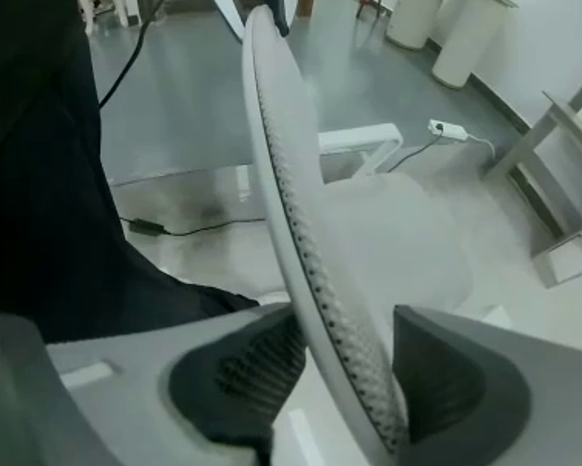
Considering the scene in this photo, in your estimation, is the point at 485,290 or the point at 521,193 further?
the point at 521,193

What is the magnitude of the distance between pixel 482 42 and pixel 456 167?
1021 millimetres

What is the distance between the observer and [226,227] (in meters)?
1.176

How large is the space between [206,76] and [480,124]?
72.46 inches

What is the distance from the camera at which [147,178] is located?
88.5 cm

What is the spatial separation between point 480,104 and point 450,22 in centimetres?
103.9

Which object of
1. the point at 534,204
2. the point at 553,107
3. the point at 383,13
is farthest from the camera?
the point at 383,13

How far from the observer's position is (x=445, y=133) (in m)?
0.986

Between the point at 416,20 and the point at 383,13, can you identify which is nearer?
the point at 416,20

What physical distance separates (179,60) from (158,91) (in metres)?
0.365

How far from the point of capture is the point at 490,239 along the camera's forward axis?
108.8cm

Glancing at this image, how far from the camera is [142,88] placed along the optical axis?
112.6 cm

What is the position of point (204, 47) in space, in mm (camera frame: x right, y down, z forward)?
(-697, -1275, 1359)

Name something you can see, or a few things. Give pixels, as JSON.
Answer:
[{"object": "backrest", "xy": [297, 182]}]

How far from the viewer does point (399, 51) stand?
1555mm

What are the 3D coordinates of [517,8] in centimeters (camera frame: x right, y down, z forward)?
(160.6, -165.1, 67.9)

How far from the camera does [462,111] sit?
1.184 metres

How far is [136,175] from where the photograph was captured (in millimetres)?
886
